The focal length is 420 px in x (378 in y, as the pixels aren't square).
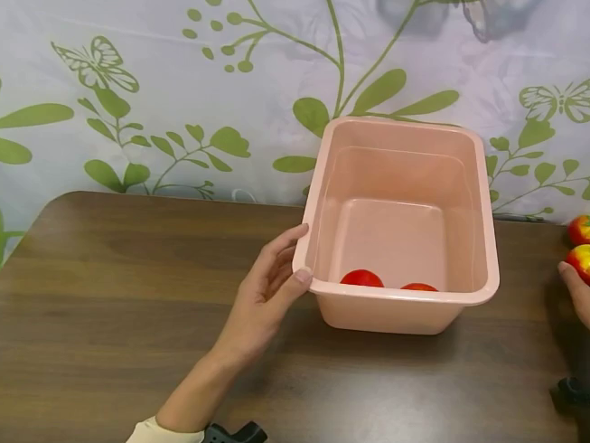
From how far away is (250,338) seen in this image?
44.2 cm

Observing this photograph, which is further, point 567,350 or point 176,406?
point 567,350

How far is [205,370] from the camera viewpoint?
17.20 inches

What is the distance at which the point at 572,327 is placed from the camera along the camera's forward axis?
554 millimetres

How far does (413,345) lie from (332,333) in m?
0.12

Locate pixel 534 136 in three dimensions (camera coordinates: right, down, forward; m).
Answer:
(0.349, -0.142, 0.572)

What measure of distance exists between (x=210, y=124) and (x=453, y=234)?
0.41 m

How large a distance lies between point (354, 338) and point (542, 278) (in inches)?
12.74

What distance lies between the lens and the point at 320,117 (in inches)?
24.74

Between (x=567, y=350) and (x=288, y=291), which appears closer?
(x=288, y=291)

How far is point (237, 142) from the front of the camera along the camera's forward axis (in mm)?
647

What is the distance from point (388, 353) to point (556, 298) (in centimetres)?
28.4

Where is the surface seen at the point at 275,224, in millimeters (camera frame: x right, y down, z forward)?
(-31, 6, 770)

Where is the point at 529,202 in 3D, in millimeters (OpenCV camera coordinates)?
(403, -40, 673)

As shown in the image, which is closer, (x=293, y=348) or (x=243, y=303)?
(x=243, y=303)

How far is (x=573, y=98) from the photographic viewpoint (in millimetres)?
504

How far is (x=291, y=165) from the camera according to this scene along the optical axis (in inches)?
27.38

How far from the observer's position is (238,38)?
509 millimetres

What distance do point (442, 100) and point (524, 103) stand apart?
0.12 metres

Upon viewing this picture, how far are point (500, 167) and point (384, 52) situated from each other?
0.872ft

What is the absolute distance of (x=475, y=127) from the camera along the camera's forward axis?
586mm
